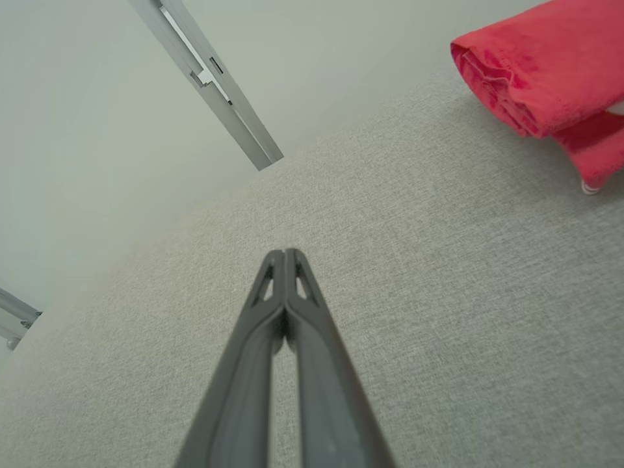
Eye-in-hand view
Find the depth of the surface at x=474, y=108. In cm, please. I'd estimate 28.9 cm.
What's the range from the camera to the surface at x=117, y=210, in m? That's 0.806 m.
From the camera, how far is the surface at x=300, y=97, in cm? I'd estimate 67.5 cm.
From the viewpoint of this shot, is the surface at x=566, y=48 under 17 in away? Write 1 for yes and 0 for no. 1
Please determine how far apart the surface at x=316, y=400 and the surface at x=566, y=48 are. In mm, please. Roughly 234 mm in a straight line.
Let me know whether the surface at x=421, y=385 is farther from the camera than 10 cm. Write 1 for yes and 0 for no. 1
